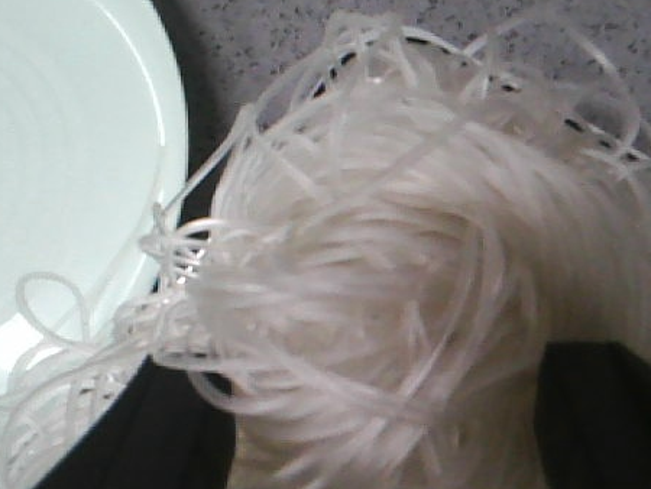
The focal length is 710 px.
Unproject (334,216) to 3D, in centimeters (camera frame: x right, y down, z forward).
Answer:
(0.2, -0.5, 11.7)

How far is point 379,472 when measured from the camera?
0.352 ft

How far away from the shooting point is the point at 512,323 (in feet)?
0.368

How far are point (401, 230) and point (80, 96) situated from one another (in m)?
0.140

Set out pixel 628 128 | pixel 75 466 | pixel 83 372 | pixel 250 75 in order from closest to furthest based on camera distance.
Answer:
1. pixel 75 466
2. pixel 83 372
3. pixel 628 128
4. pixel 250 75

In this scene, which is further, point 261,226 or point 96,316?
point 96,316

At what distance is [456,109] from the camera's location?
0.398ft

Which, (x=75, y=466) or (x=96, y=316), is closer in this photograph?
(x=75, y=466)

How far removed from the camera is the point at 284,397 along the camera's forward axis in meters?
0.105

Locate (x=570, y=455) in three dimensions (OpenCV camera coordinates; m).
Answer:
(0.032, 0.027, 0.093)

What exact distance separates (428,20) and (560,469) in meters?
0.161

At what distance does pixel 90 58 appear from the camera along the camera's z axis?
21.8 centimetres

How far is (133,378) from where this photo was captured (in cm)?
10.1

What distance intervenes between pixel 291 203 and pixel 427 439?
4.5 centimetres

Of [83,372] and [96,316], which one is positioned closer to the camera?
[83,372]

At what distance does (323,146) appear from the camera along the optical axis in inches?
4.97

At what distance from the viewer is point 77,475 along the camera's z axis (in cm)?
8.2

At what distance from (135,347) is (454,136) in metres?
0.073

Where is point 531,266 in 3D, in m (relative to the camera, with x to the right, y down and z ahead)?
(0.034, 0.004, 0.115)

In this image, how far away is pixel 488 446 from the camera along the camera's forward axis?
0.365ft

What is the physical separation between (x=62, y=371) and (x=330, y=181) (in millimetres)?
109

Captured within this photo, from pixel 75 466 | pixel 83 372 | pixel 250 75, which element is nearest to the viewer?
pixel 75 466
